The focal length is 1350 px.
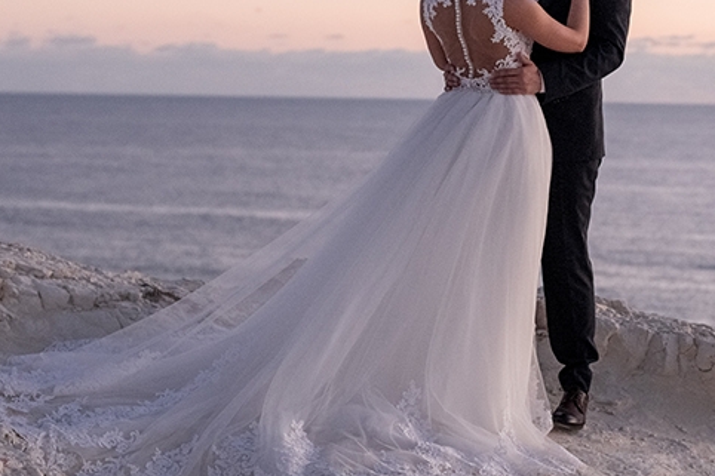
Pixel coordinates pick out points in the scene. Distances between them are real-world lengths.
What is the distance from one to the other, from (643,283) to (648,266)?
2.99m

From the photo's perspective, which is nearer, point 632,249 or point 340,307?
point 340,307

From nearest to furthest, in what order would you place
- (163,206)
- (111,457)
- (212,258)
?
(111,457) < (212,258) < (163,206)

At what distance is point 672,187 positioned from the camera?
5865 centimetres

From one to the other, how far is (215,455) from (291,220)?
39022mm

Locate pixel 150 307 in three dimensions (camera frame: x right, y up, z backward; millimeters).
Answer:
(-1175, -390, -7925)

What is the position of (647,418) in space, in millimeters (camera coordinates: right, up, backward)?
(1608, -1000, -7481)

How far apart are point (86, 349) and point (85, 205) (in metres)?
43.2

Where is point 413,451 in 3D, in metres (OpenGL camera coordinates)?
(0.24, -0.88, -5.71)

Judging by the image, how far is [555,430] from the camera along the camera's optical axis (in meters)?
6.87

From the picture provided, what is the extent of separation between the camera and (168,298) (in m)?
8.07

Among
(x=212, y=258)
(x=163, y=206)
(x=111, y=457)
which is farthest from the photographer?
(x=163, y=206)

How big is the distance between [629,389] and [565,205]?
1.58 meters

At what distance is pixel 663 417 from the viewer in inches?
297

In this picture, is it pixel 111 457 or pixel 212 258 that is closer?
pixel 111 457

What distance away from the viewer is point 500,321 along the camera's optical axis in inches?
245

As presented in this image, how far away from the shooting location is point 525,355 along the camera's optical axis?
6377 millimetres

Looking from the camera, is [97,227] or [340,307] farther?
[97,227]

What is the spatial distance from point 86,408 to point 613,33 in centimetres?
301

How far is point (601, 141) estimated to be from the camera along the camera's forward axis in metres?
6.84

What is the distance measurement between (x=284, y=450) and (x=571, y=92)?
2.24 meters

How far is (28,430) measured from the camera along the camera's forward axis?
6.08 meters

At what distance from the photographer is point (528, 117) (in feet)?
20.7
